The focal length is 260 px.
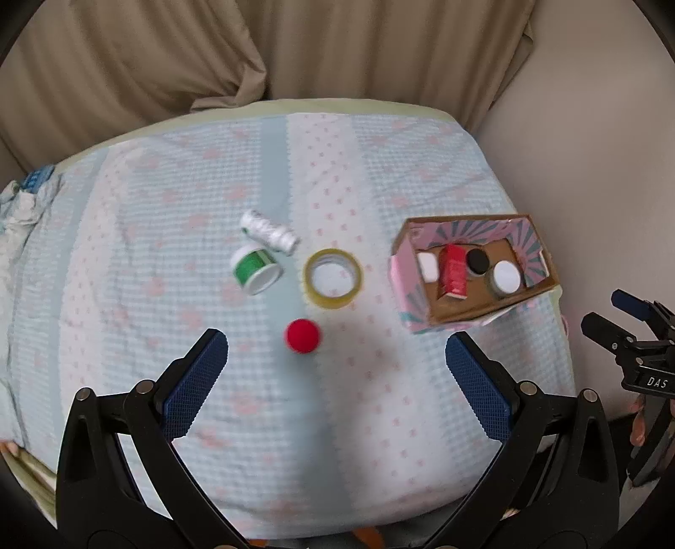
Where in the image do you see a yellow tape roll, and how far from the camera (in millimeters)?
(333, 278), 455 millimeters

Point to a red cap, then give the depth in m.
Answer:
(303, 335), 0.369 m

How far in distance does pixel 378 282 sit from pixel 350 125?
0.438 m

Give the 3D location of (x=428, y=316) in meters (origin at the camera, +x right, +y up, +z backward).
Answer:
(0.132, -0.078, -0.349)

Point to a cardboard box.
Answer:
(447, 317)

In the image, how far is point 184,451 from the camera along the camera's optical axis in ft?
0.907

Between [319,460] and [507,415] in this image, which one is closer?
[507,415]

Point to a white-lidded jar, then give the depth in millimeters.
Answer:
[507,277], 433 millimeters

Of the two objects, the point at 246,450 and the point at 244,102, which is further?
the point at 244,102

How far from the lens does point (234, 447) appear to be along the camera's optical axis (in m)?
0.300

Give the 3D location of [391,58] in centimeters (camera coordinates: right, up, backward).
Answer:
(17.9, 66.8, -64.6)

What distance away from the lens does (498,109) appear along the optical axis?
0.719m

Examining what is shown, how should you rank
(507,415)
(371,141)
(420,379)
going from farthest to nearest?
(371,141)
(420,379)
(507,415)

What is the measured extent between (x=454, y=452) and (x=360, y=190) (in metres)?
0.547

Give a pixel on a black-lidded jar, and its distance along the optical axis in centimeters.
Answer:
(478, 261), 44.4 centimeters

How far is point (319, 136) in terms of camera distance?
60.1 cm

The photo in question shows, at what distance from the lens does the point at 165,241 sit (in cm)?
44.0

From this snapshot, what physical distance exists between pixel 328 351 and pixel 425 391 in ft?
0.575

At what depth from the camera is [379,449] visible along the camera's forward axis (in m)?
0.325

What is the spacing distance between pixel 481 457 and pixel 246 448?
1.319ft

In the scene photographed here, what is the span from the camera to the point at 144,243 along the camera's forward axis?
1.414 feet

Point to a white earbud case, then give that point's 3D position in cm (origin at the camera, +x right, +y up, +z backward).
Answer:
(428, 267), at (16.8, -1.0, -45.3)

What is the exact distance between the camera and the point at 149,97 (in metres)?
0.541
